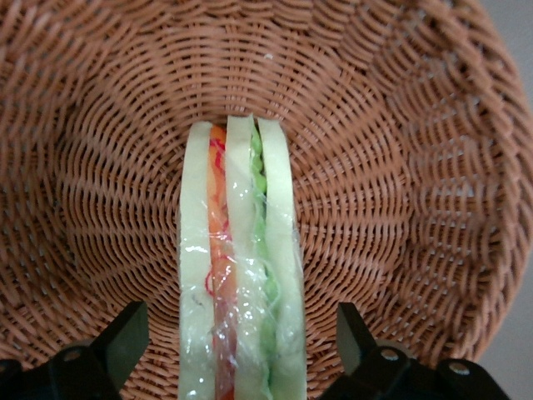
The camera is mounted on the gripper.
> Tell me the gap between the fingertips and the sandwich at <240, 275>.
About 0.04 meters.
